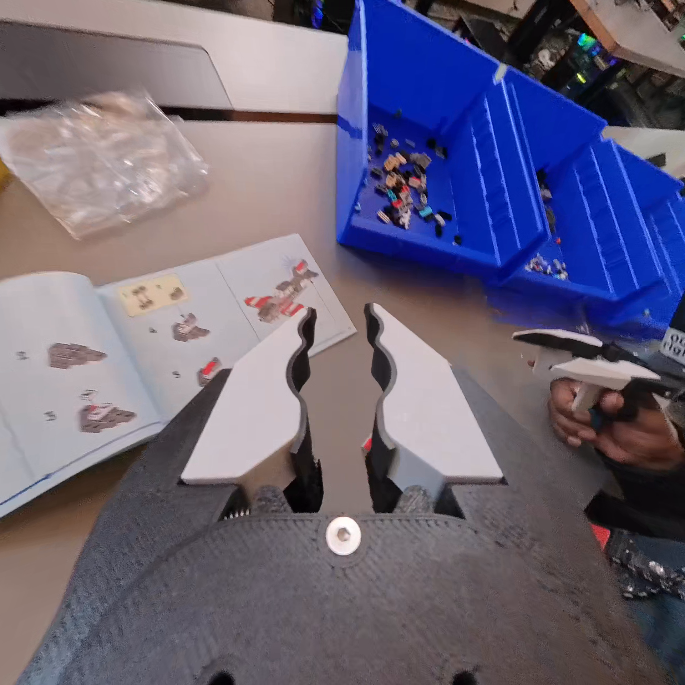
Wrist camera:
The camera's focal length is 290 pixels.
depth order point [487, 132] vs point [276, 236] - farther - Point [487, 132].
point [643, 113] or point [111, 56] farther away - Point [643, 113].
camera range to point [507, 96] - 14.7 inches.
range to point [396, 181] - 15.2 inches.
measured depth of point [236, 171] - 12.3 inches.
